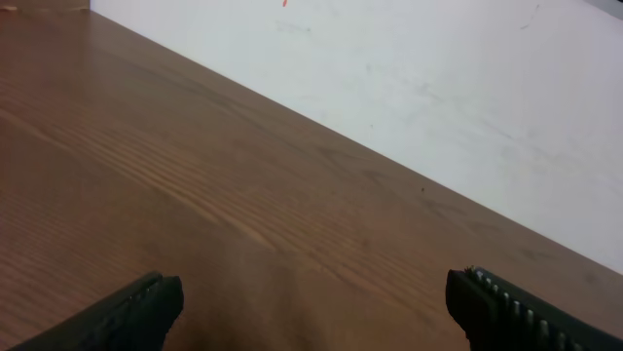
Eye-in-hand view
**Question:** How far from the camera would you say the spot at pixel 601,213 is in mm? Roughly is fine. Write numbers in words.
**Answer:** five hundred ninety-three millimetres

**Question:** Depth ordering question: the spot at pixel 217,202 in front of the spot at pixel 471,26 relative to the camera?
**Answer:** yes

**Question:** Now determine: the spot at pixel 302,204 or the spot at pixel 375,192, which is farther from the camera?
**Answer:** the spot at pixel 375,192

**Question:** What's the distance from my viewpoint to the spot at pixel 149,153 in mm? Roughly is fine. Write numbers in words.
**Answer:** three hundred fifty-five millimetres

